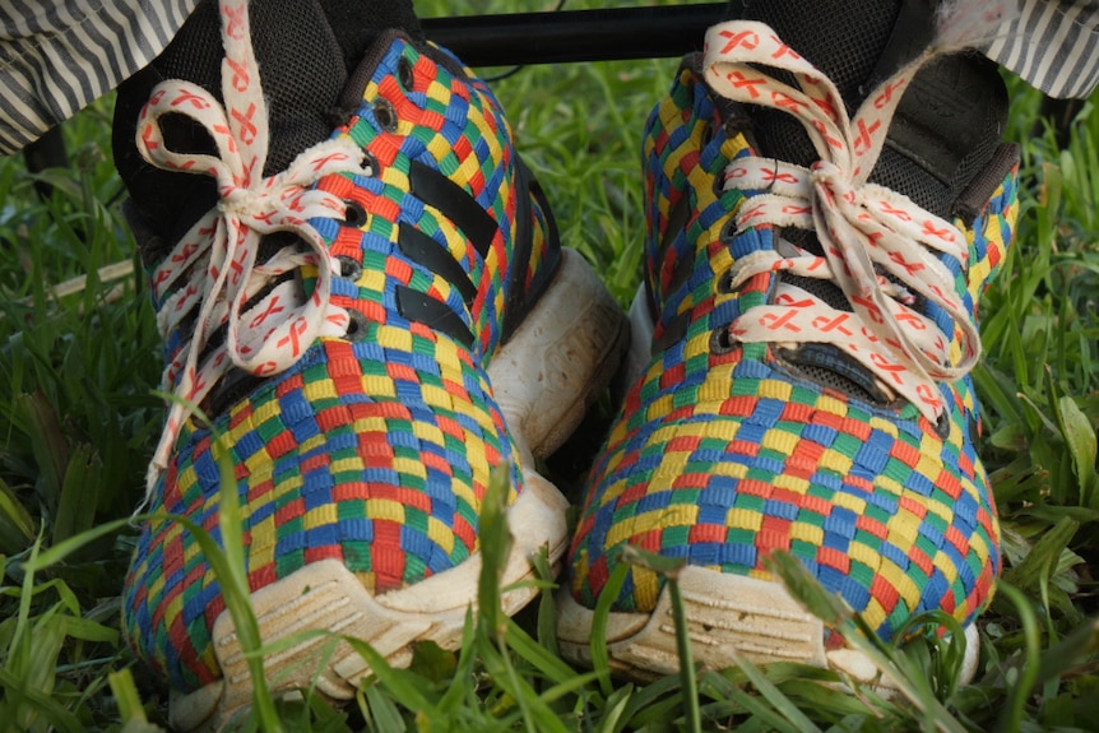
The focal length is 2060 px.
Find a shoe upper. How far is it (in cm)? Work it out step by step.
Location: (344, 348)
Opposite edges: (191, 685), (462, 68)
Span in pixels = √((462 - 191)² + (685 - 68)²) = 674 px
Physical span ≈ 18.8 cm
Distance from the camera = focal length × physical span / span in pixels = 2060 × 18.8 / 674 = 57.5 cm
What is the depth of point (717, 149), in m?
0.608
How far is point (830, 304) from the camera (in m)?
0.577
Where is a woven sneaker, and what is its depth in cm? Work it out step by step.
Location: (798, 367)
Opposite edges: (752, 658), (798, 10)
Span in pixels = √((798 - 752)² + (658 - 10)²) = 650 px
Physical span ≈ 17.7 cm
Distance from the camera = focal length × physical span / span in pixels = 2060 × 17.7 / 650 = 56.1 cm
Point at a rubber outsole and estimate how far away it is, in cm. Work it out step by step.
Location: (722, 631)
Opposite edges: (557, 624), (974, 650)
Span in pixels = √((974 - 557)² + (650 - 624)²) = 418 px
Physical span ≈ 10.4 cm
Distance from the camera = focal length × physical span / span in pixels = 2060 × 10.4 / 418 = 51.3 cm
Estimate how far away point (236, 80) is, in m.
0.582
